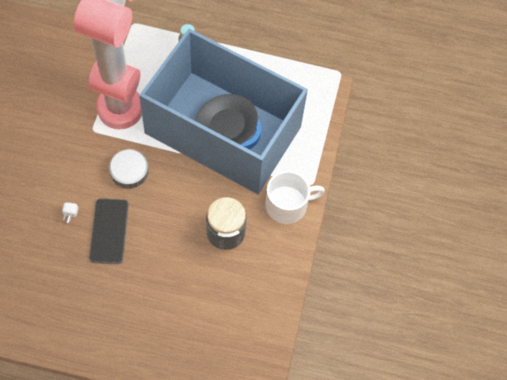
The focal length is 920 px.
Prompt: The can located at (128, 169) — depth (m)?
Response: 2.01 m

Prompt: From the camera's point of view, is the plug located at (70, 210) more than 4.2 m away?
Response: no

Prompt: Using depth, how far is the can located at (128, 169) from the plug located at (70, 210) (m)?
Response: 0.16 m

